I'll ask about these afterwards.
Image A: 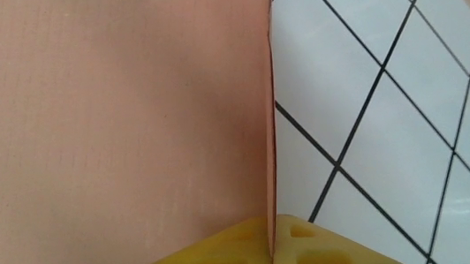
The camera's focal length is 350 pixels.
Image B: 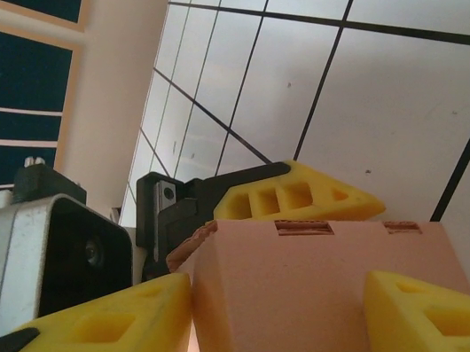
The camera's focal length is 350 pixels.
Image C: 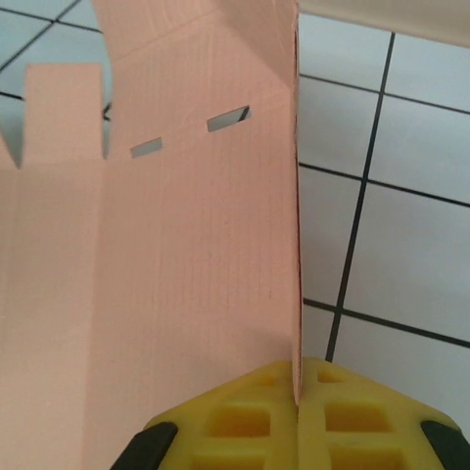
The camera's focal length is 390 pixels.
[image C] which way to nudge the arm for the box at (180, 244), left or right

left

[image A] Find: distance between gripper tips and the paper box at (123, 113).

6.3 cm

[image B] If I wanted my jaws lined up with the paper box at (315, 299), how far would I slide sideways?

right by 1.0 cm

